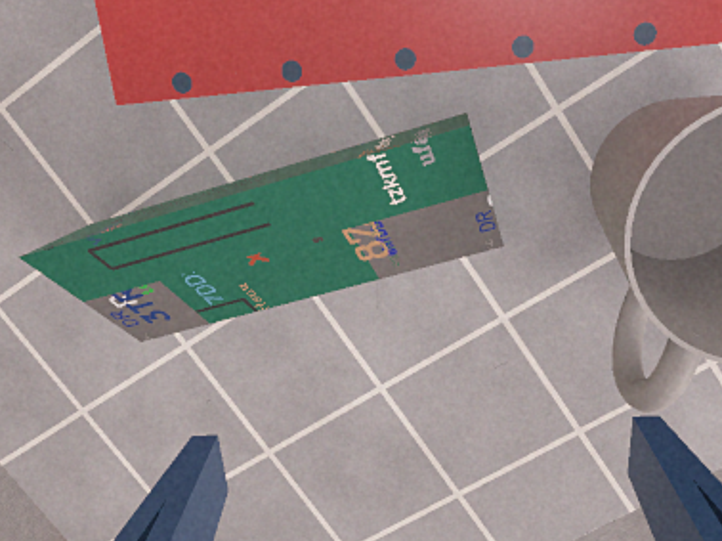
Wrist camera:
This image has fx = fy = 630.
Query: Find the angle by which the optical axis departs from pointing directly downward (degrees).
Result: 21
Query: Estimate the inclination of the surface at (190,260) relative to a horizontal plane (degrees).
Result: 39
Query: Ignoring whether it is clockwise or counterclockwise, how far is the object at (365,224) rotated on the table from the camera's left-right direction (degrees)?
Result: 18
